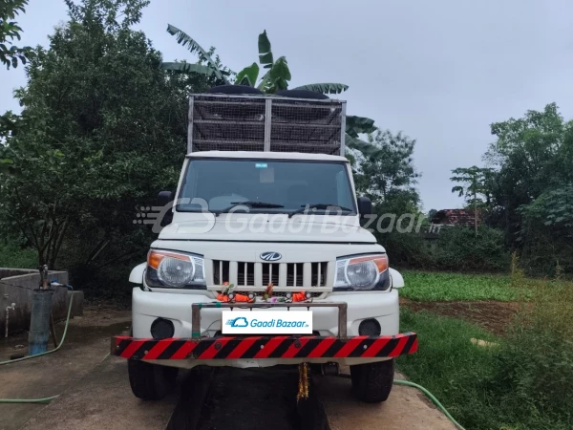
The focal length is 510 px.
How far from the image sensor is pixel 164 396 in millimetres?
4023

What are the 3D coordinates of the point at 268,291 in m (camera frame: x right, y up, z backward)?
(-0.11, -0.50, -3.31)

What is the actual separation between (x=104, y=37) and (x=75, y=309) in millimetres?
5545

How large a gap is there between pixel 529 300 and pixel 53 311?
681 centimetres

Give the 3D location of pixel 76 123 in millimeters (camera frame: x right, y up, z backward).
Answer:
(-4044, 1759, -9812)

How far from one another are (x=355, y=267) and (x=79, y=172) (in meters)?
6.42

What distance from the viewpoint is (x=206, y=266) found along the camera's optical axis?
3373 mm

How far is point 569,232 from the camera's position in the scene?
1964 cm

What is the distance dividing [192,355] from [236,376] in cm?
241

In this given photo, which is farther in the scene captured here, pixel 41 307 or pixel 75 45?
pixel 75 45

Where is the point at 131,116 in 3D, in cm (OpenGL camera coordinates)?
(-287, 183, -941)

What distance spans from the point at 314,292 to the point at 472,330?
4.85m

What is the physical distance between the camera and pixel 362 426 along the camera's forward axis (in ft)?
11.6

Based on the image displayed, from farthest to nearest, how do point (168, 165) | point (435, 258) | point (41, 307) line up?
point (435, 258) > point (168, 165) > point (41, 307)

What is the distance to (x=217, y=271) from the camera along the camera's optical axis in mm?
3400

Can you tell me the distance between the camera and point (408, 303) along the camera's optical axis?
450 inches

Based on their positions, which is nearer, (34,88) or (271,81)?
(34,88)

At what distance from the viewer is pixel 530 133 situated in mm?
23266

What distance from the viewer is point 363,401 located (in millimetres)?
4016

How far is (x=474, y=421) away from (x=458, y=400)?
431 millimetres

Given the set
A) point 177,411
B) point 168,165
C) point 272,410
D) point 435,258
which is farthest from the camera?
point 435,258

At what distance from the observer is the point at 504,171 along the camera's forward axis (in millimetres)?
24172

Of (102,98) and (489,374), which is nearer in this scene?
(489,374)
